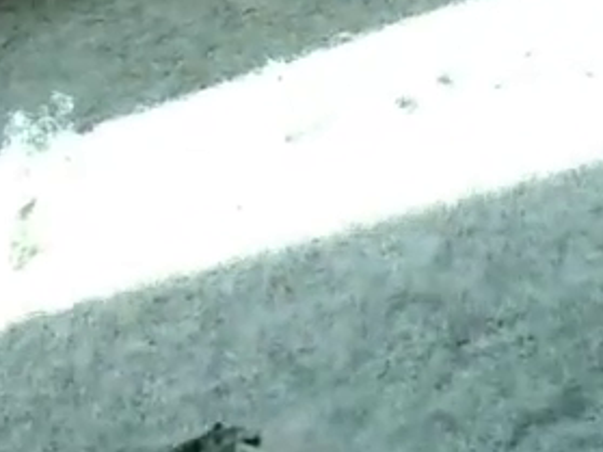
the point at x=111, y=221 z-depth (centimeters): 28.3
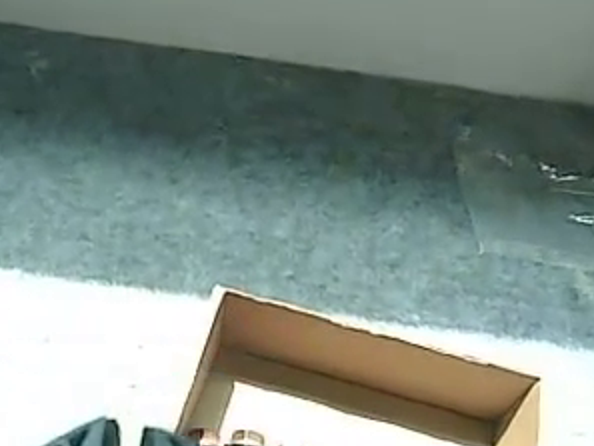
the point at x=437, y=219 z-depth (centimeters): 51.3
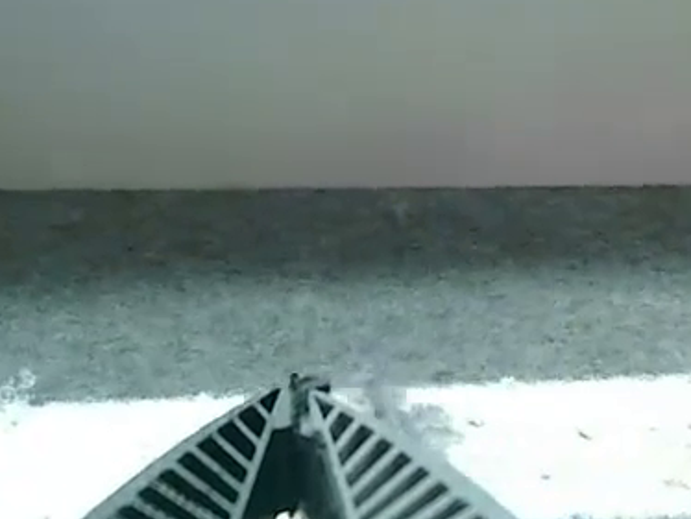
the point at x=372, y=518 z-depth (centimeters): 10.0
